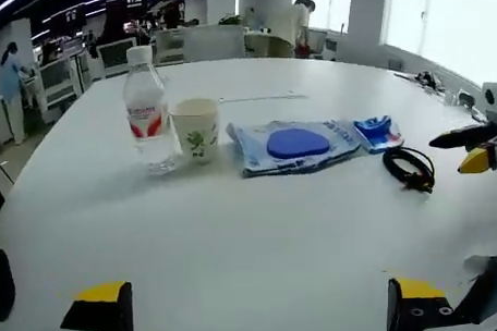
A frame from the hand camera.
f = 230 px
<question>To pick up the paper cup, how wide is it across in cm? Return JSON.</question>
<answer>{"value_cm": 5.9}</answer>
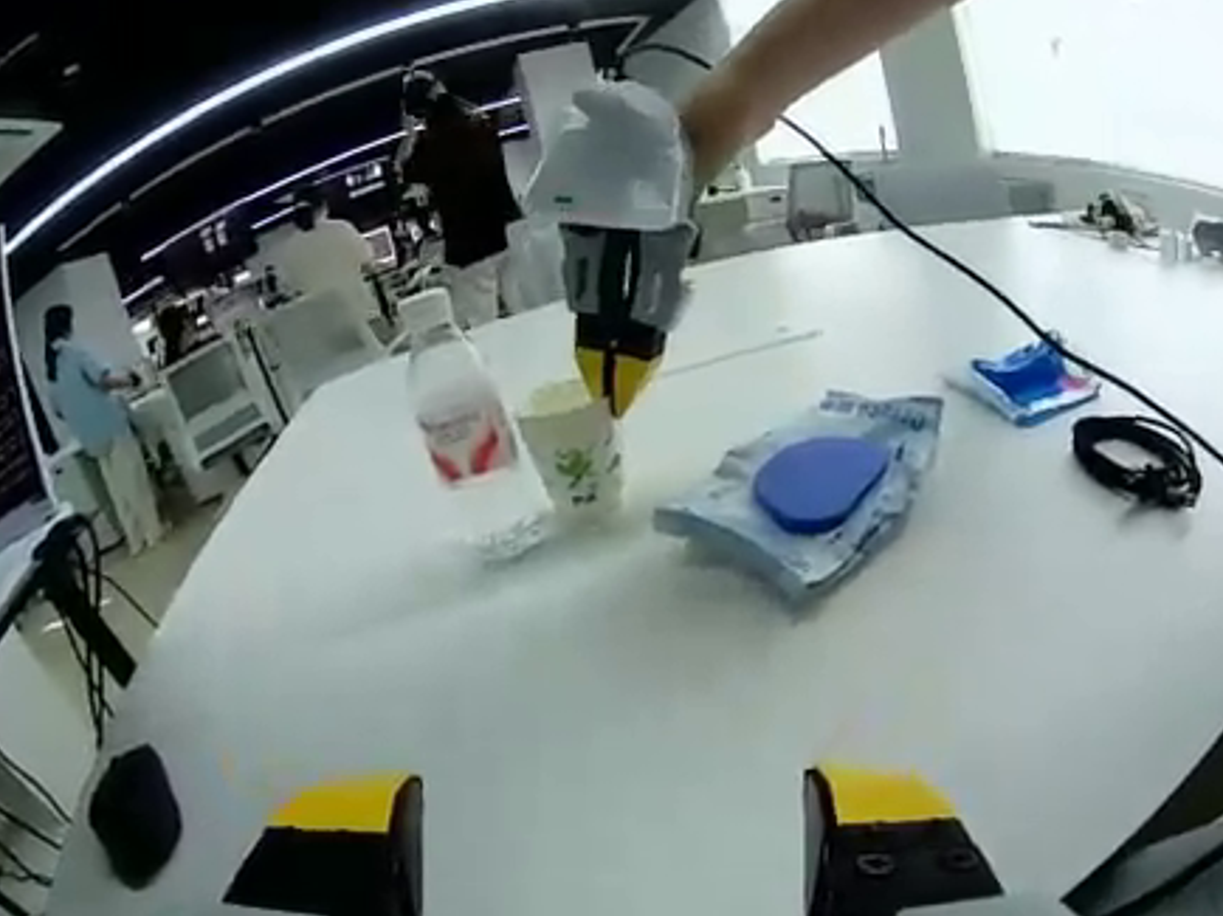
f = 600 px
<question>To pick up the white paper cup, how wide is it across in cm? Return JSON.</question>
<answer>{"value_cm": 5.4}</answer>
